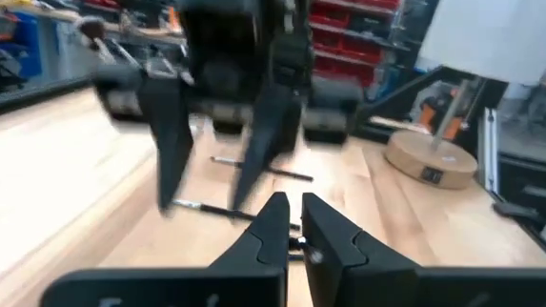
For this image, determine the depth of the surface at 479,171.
52.3 centimeters
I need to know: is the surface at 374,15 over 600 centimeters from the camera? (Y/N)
N
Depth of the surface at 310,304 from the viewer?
23.9 centimeters
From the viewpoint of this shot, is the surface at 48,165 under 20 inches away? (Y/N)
Y
